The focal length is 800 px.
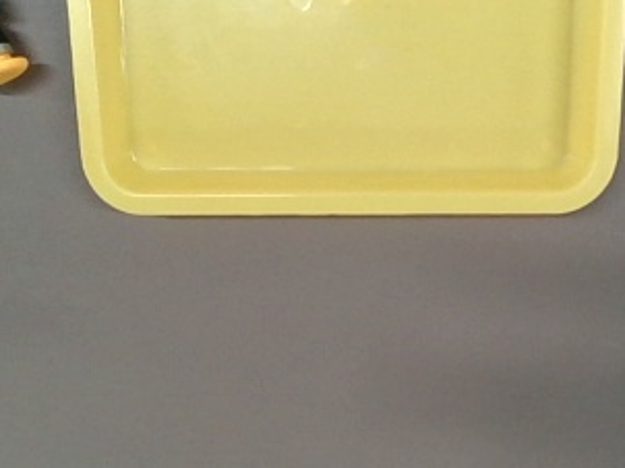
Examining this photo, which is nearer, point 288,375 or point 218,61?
point 218,61

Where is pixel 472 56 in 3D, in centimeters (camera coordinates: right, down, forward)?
(10.1, -11.1, 50.2)

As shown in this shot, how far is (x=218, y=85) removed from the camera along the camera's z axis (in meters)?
0.521

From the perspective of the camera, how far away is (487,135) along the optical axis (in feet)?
1.683

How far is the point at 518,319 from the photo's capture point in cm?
53.6

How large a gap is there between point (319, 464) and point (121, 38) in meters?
0.321

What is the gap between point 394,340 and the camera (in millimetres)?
547

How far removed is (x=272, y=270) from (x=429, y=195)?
0.388 ft

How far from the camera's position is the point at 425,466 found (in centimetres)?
56.5

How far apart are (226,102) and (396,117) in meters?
0.110

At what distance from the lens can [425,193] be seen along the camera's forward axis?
50.9 centimetres

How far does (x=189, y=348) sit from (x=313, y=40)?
22.6cm

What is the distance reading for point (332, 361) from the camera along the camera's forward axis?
1.818 feet

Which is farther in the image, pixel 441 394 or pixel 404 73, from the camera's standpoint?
pixel 441 394

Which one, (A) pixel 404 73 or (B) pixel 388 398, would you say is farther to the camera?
(B) pixel 388 398

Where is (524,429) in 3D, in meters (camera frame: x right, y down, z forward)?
(0.149, 0.137, 0.551)

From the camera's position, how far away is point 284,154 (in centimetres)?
52.8

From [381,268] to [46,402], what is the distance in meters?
0.260

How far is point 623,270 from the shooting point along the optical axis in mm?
522

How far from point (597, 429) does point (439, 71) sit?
27.0 centimetres

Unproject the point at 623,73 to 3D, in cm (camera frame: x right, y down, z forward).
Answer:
(19.6, -10.1, 49.5)
